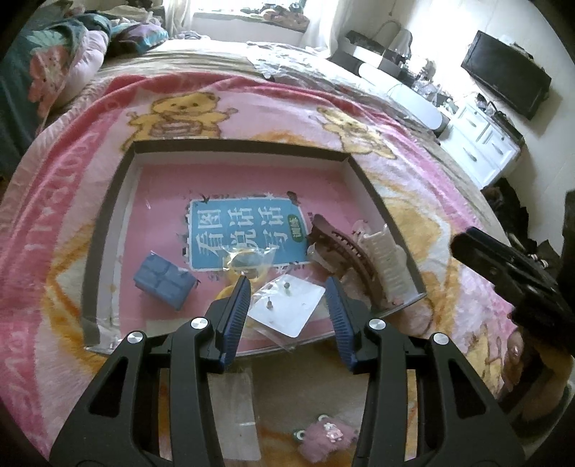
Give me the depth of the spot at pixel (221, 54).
0.711 metres

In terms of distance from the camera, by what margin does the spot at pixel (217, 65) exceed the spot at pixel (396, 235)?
0.346 metres

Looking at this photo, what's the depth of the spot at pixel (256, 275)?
0.182 metres

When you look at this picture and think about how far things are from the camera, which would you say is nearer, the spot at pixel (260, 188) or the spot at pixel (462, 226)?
The spot at pixel (260, 188)

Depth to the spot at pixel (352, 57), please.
1.830 metres

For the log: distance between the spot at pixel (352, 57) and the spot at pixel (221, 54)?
1.887 metres

